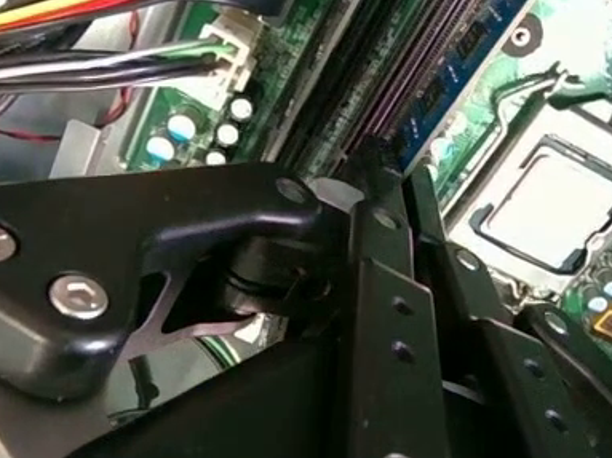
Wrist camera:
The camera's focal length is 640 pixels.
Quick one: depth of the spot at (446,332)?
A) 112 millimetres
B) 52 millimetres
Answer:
A) 112 millimetres
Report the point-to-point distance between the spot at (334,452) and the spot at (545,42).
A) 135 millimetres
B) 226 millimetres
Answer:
A) 135 millimetres
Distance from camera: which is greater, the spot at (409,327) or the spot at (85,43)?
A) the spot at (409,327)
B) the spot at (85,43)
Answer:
B) the spot at (85,43)
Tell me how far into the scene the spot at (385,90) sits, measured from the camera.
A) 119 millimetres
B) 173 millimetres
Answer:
B) 173 millimetres
